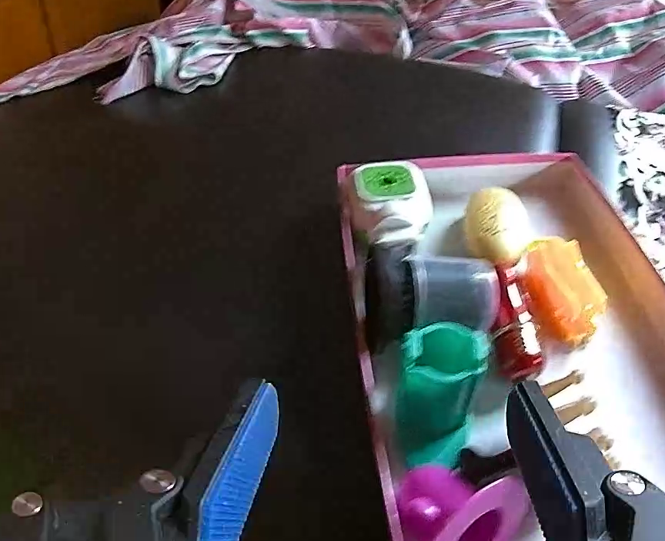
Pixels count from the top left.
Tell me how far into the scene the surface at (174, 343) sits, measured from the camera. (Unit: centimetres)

28.2 centimetres.

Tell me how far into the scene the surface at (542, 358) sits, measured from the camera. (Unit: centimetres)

22.6 centimetres.

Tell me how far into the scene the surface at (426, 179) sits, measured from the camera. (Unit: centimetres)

34.4 centimetres.

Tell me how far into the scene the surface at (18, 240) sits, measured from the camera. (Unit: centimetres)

36.5 centimetres.

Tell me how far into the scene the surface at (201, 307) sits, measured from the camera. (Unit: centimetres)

30.2 centimetres.

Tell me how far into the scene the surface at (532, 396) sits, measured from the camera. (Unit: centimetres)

10.0 centimetres.

